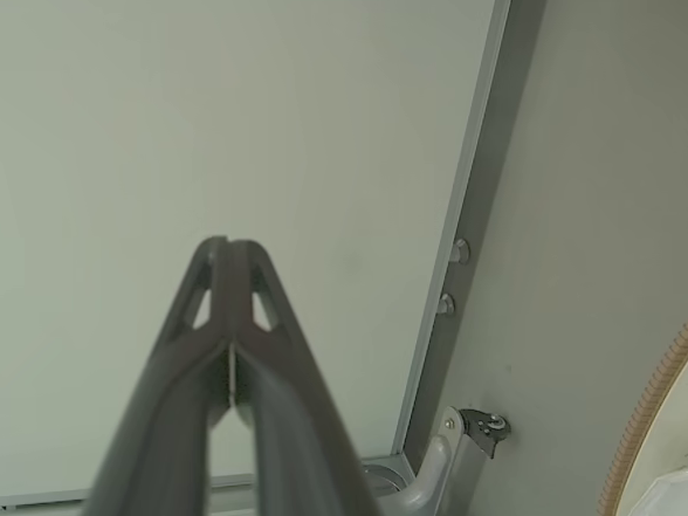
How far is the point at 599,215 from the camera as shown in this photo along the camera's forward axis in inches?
28.04

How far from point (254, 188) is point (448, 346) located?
47.7 cm

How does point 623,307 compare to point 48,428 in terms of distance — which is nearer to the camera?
point 623,307

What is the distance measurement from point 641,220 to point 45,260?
687mm

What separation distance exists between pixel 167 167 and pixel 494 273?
0.499 meters

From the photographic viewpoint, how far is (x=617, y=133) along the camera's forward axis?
2.239 ft

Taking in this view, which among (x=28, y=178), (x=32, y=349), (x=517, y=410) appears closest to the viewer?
(x=28, y=178)

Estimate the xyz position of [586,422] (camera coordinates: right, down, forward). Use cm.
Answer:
(27.8, 19.2, 74.3)

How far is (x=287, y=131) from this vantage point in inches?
28.02

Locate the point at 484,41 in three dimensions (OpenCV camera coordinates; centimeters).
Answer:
(16.3, -25.8, 72.9)

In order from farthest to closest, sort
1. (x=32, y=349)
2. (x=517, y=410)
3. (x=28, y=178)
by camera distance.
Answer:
(x=517, y=410), (x=32, y=349), (x=28, y=178)

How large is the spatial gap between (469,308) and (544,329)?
178 millimetres

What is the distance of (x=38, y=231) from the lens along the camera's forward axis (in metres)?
0.668

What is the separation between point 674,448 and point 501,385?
435 millimetres

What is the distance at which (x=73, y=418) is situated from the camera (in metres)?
0.831

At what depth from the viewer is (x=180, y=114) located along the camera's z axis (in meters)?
0.659

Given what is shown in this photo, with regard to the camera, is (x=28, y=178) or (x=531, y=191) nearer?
(x=28, y=178)

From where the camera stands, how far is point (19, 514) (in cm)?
84.3

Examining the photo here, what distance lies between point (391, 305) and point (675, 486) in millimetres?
473

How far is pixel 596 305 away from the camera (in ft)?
2.366

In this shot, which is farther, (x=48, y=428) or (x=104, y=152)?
(x=48, y=428)

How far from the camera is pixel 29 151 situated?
62.0cm

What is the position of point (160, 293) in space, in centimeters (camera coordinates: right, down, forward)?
(-25.1, 4.8, 76.7)
